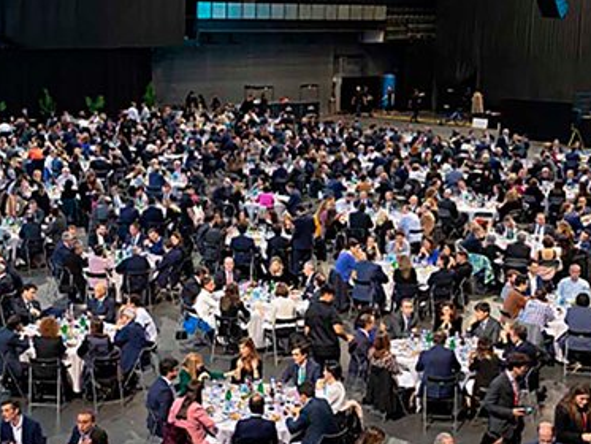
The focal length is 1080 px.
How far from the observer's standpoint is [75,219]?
72.1ft

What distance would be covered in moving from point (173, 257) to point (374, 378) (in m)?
5.08

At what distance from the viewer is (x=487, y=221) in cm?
1920

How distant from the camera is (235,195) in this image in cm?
2121

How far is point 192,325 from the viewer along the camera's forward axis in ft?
47.5

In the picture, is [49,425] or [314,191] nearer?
[49,425]

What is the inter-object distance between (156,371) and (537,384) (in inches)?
192

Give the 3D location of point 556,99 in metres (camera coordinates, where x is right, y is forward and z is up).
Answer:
(9.83, 41.10, 4.61)

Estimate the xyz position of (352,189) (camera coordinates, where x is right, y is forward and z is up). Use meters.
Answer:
(1.20, 22.97, 0.68)

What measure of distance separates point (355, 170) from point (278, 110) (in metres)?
18.2

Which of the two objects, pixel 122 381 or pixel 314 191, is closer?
pixel 122 381

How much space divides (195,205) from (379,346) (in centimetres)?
856

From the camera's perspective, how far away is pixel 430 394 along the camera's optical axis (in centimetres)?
1205

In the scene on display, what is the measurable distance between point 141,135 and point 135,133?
41cm

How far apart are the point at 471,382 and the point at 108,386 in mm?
4312

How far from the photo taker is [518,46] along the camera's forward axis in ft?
138

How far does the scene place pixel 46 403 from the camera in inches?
508

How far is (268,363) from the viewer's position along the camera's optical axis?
14408mm

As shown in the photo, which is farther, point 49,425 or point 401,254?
point 401,254

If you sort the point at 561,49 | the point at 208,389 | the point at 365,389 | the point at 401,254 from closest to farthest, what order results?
the point at 208,389
the point at 365,389
the point at 401,254
the point at 561,49

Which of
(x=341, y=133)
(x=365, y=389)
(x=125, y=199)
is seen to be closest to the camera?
(x=365, y=389)

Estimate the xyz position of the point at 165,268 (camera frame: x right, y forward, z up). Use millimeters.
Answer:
(-1978, 16467, -714)

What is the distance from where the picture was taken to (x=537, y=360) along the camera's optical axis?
12.6 m
